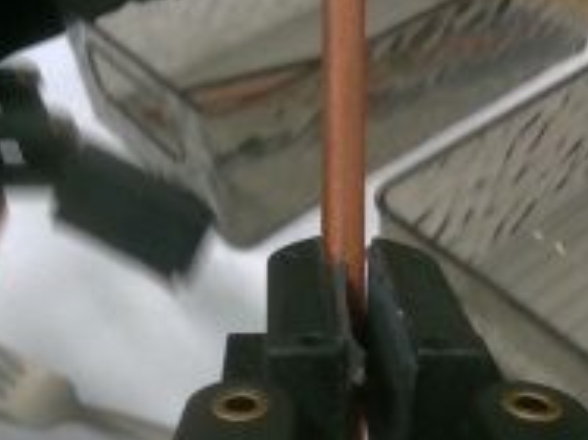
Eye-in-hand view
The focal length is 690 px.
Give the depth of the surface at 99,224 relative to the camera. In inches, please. 6.7 in
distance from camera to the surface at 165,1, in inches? 15.3 in
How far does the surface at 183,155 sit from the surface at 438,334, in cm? 23.1 cm
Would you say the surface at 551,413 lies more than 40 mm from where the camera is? Yes
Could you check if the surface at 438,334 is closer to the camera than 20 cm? Yes
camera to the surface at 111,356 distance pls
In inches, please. 10.7 in
